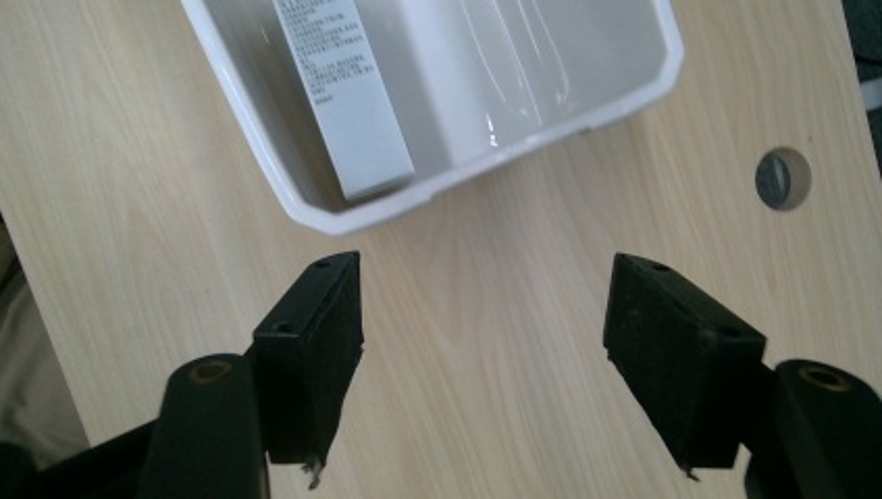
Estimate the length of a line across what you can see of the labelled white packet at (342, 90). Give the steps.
Real span ≈ 3.4 cm
Edges: (311, 102), (381, 77)
Span in the image = √((381 - 311)² + (102 - 77)²) = 74 px
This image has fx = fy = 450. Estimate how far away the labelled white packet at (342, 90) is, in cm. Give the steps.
Distance = focal length · real span / span in the image = 450 · 3.4 / 74 = 20.7 cm
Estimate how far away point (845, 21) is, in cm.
34.6
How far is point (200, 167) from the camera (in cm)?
28.4
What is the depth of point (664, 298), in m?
0.079
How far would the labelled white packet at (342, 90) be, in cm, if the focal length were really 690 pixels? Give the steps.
Distance = focal length · real span / span in the image = 690 · 3.4 / 74 = 31.7 cm
